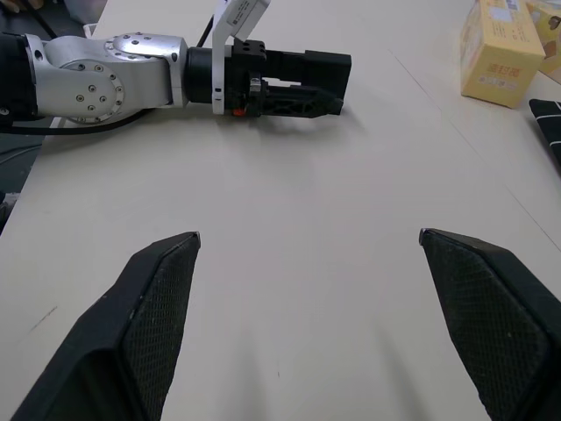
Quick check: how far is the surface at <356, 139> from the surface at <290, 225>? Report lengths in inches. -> Estimated: 5.0 in.
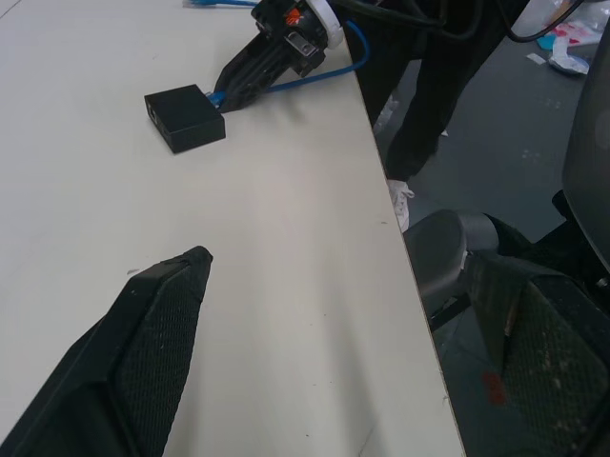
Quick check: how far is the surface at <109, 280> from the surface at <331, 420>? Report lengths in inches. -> Estimated: 5.3 in.
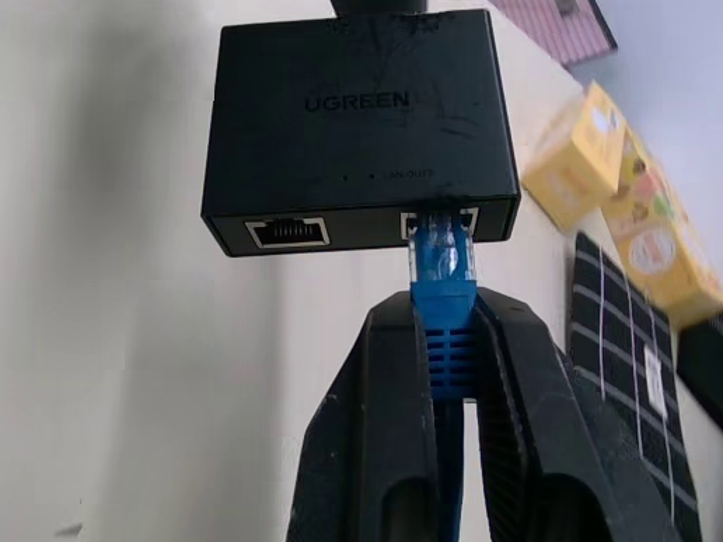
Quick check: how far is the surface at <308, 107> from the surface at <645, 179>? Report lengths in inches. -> Estimated: 19.4 in.
